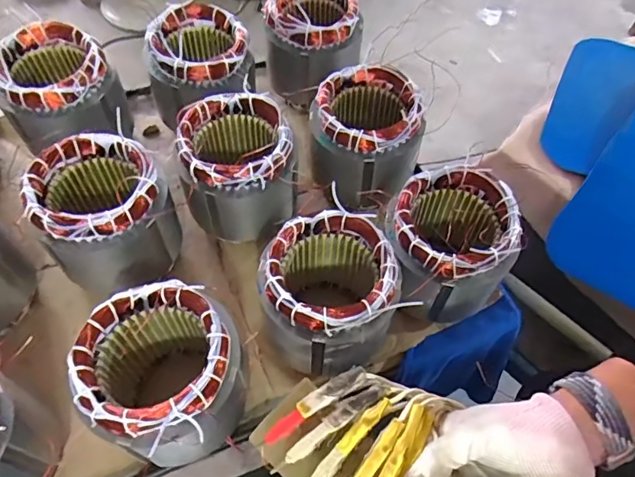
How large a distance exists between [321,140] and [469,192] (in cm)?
20.0

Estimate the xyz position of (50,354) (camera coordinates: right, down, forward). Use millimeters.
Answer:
(-328, 143, 598)

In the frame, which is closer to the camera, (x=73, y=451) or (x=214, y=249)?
(x=73, y=451)

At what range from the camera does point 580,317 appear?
0.69m

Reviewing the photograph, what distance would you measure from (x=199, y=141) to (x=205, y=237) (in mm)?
136

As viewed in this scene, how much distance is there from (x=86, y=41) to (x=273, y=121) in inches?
11.33

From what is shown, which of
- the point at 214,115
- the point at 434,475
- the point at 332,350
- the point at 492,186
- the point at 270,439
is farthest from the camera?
the point at 214,115

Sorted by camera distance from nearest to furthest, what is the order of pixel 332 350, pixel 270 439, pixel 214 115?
pixel 270 439 < pixel 332 350 < pixel 214 115

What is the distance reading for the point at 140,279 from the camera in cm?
60.0

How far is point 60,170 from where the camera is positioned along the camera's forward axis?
22.92 inches

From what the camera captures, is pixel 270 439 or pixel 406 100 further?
pixel 406 100

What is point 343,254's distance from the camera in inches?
22.54

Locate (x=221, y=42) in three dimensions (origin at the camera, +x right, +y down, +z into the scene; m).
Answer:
(-0.149, -0.306, 0.757)

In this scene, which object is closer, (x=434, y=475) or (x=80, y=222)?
(x=434, y=475)

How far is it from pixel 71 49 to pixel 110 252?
337 millimetres

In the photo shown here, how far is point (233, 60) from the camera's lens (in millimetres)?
674

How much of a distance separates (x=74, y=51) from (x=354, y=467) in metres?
0.67

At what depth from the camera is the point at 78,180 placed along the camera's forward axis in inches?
23.92

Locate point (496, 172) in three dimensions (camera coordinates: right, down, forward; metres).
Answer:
(0.270, -0.100, 0.718)

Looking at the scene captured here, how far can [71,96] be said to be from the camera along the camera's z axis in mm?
630

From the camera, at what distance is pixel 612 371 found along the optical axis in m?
0.36

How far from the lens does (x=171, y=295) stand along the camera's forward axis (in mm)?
476

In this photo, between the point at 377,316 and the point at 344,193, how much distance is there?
248 millimetres
